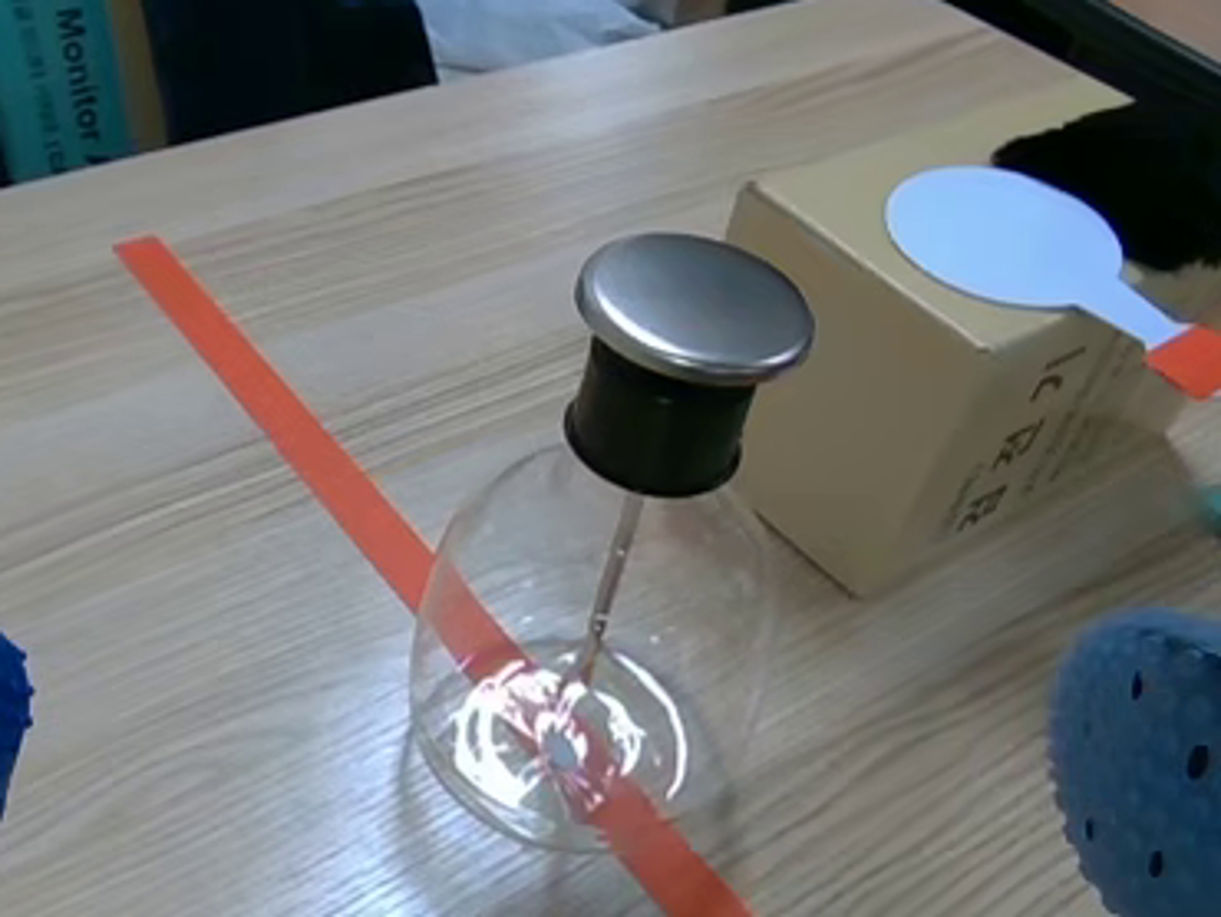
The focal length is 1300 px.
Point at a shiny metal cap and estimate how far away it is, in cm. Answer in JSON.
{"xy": [681, 305], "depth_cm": 26.2}
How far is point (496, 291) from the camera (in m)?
0.523
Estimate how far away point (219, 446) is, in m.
0.451
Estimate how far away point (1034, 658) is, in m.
0.415
